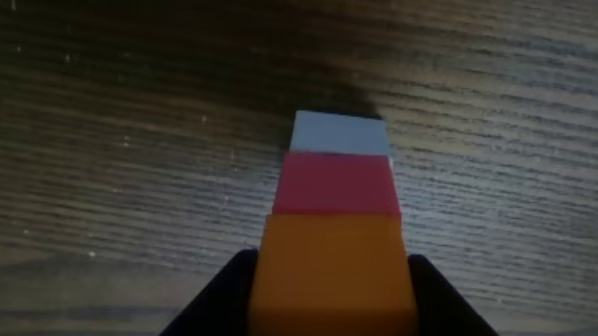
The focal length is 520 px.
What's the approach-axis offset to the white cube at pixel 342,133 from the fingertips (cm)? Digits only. 4.9
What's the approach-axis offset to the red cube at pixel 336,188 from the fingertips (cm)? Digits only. 1.7
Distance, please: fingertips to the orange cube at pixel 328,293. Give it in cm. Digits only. 2.1
